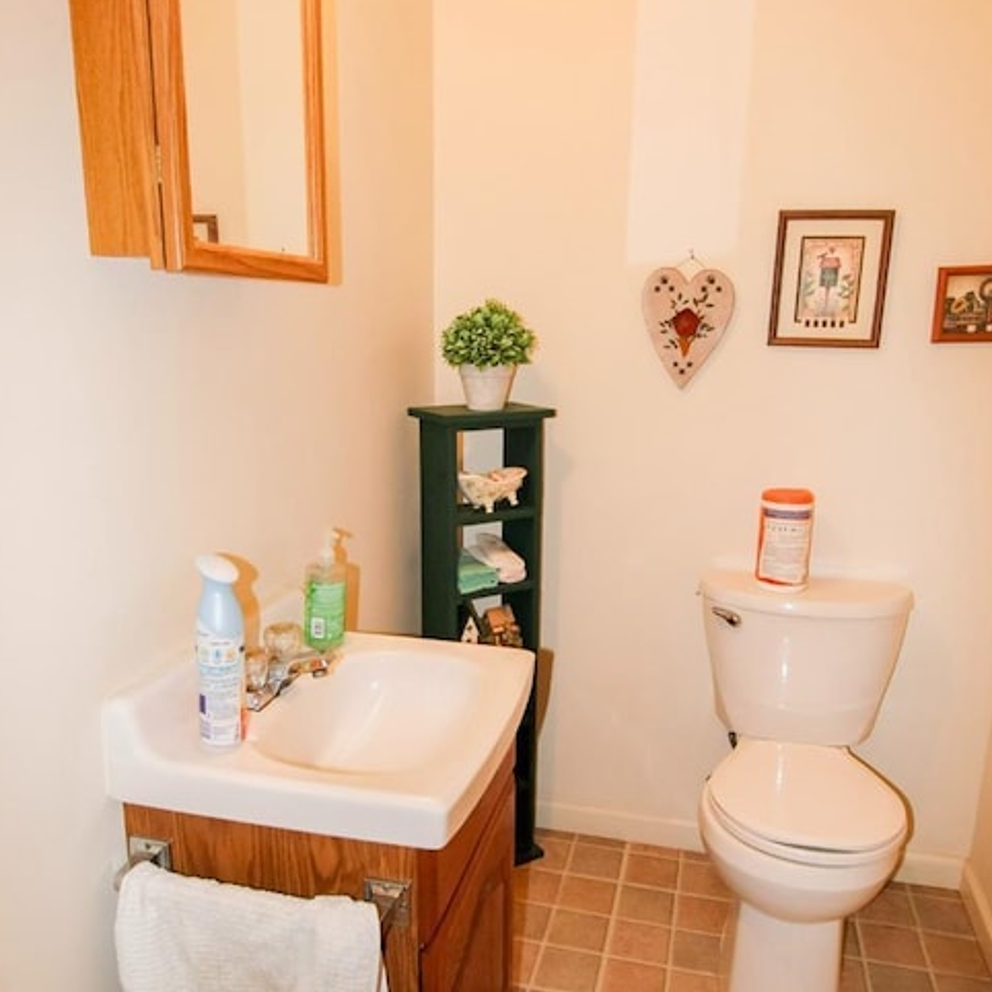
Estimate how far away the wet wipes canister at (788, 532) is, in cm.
203.9
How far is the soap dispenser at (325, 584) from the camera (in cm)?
148.4
